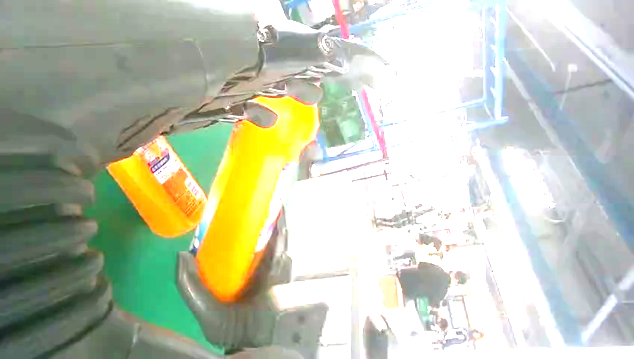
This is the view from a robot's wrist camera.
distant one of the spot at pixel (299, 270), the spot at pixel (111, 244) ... The spot at pixel (299, 270).
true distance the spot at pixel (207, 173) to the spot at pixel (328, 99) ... 2204 mm.
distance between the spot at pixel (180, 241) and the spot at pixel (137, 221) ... 87 mm.
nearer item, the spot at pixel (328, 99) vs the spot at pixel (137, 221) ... The spot at pixel (137, 221).
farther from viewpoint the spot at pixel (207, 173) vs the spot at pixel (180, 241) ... The spot at pixel (207, 173).
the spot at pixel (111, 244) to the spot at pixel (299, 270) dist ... 1236 mm.
